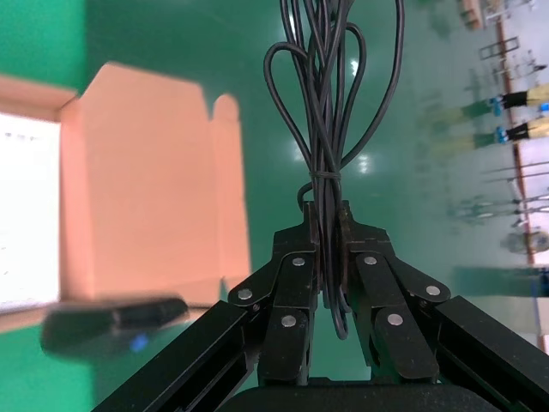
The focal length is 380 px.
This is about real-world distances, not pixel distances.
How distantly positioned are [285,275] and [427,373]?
4.8 cm

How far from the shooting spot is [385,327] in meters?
0.08

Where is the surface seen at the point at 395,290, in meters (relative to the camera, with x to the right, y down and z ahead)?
(0.032, 0.023, 0.097)

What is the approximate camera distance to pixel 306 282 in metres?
0.10

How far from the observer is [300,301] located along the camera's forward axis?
9.7cm

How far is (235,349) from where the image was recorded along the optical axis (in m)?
0.09

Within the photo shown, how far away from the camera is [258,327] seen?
0.333ft

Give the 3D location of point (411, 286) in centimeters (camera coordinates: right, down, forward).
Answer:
(3.8, 2.2, 10.1)

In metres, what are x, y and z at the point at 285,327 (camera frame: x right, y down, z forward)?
(0.003, 0.029, 0.088)

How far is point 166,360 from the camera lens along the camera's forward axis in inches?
3.23

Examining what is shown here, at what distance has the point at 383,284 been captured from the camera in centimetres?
10.0

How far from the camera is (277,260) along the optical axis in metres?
0.12

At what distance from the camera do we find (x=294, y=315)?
0.09 m
